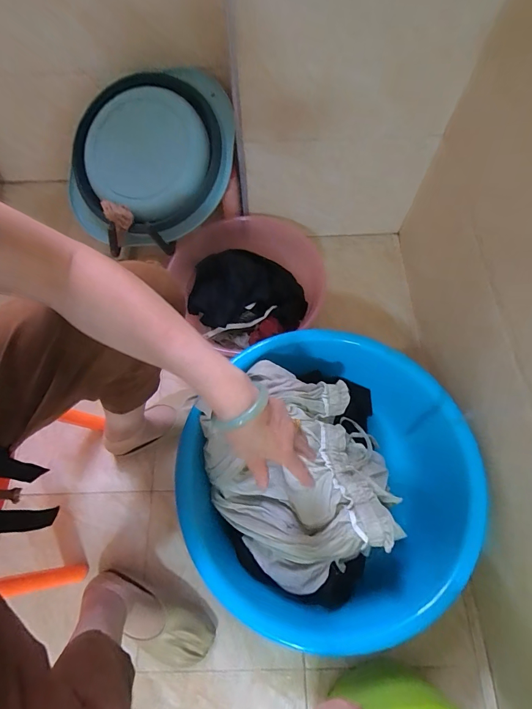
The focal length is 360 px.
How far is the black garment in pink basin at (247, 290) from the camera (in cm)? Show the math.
Endpoints: (187, 302), (307, 302)
Physical size: about 27.6 cm
Apparent size = 307 - 187 = 120 px
Depth = focal length * physical size / apparent size = 360 * 27.6 / 120 = 82.8 cm
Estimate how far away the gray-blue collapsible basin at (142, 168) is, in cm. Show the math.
Endpoints: (160, 71), (161, 249)
Physical size: about 38.5 cm
Apparent size = sqrt((161 - 160)^2 + (249 - 71)^2) = 178 px
Depth = focal length * physical size / apparent size = 360 * 38.5 / 178 = 77.9 cm
